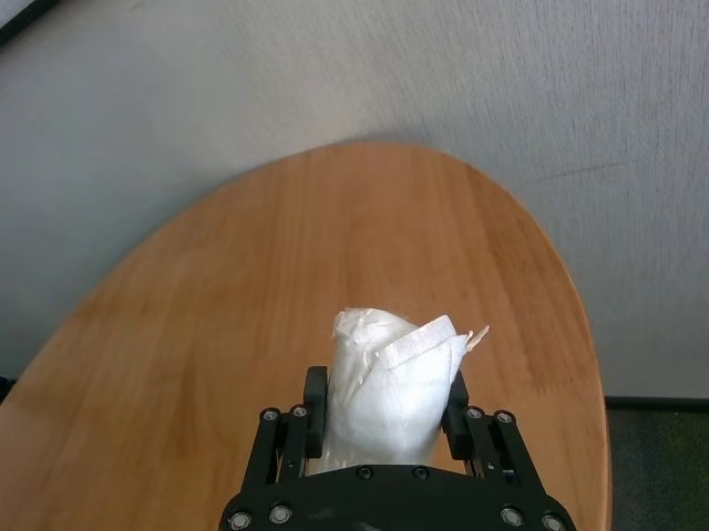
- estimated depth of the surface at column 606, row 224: 19.7 inches.
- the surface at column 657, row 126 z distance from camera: 15.6 inches.
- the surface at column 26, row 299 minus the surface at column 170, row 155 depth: 22.3 inches.
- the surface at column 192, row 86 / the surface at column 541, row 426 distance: 18.4 inches.
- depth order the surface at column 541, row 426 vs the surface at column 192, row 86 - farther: The surface at column 192, row 86.
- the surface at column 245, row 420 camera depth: 12.2 inches.
